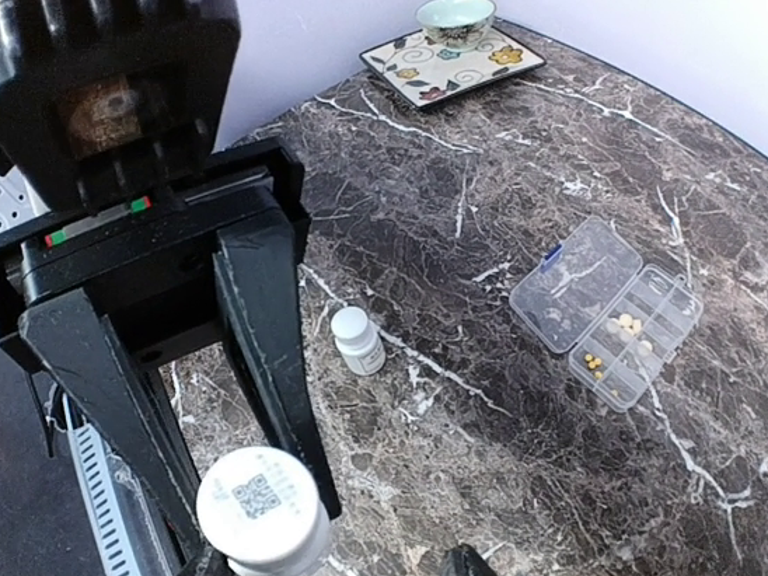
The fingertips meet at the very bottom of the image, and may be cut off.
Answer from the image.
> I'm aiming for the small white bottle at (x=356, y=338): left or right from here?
Right
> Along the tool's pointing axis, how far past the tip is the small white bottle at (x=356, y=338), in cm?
25.4 cm
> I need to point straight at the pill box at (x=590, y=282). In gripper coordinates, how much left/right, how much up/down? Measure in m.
Right by 0.226 m and down by 0.042 m
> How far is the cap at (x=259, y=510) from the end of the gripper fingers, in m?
0.021 m
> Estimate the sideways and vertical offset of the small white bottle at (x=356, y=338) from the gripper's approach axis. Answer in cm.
Right by 1.6 cm and down by 7.4 cm
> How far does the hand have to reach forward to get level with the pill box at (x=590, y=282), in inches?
11.8 in
